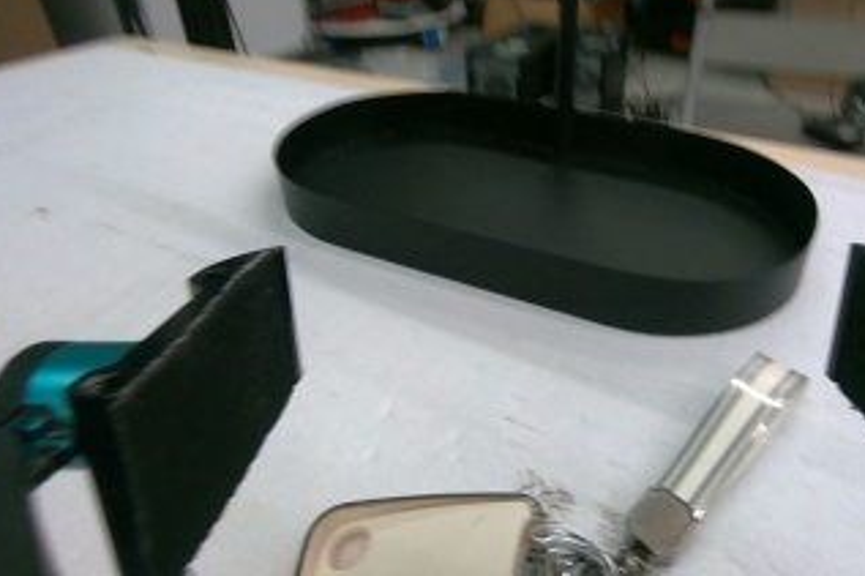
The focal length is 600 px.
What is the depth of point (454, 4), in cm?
294.0
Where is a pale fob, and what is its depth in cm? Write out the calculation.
Position in the image: (457, 533)
Edge pixels: (309, 535), (528, 535)
Span in the image = 528 − 309 = 219 px
True span ≈ 6.1 cm
Distance from the camera = focal length × true span ÷ span in the image = 600 × 6.1 ÷ 219 = 16.7 cm
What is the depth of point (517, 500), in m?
0.164
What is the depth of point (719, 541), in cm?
17.8
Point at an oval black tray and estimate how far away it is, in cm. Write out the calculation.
Position in the image: (642, 230)
Edge pixels: (290, 130), (801, 270)
Span in the image = √((801 − 290)² + (270 − 130)²) = 530 px
True span ≈ 28.8 cm
Distance from the camera = focal length × true span ÷ span in the image = 600 × 28.8 ÷ 530 = 32.6 cm
